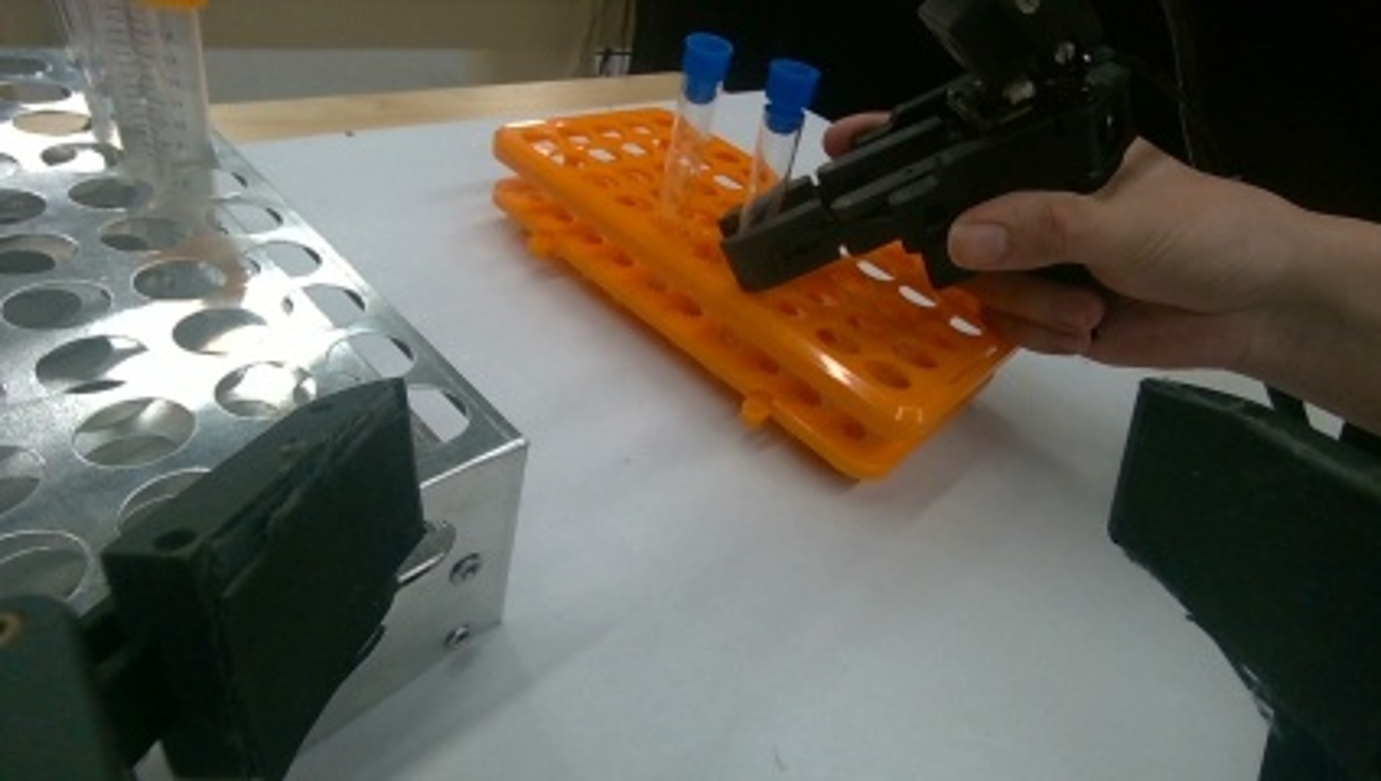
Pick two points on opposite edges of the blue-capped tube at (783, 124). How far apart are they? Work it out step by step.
Physical span ≈ 5.3 cm
Edges: (765, 220), (795, 64)
Span in the image = sqrt((795 - 765)^2 + (220 - 64)^2) = 159 px
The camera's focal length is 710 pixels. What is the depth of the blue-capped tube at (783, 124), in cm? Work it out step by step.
Depth = focal length * physical span / span in the image = 710 * 5.3 / 159 = 23.7 cm
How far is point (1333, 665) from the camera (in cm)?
6.6
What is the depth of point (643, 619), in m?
0.21
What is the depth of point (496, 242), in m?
0.35
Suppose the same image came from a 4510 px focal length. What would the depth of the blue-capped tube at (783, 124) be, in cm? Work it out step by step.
Depth = focal length * physical span / span in the image = 4510 * 5.3 / 159 = 150.3 cm
